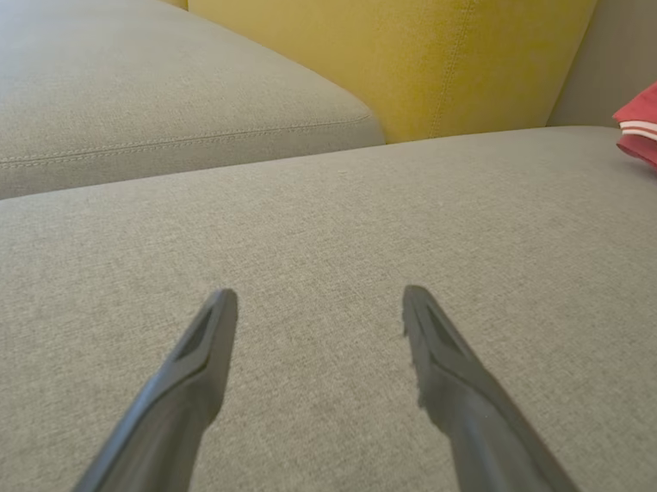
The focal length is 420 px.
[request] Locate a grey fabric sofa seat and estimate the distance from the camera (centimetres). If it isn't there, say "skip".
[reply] x=317, y=220, 25.9 cm
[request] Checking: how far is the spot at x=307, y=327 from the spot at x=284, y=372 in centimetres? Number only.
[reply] 2.7
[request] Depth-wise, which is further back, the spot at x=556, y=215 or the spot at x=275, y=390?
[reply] spot at x=556, y=215
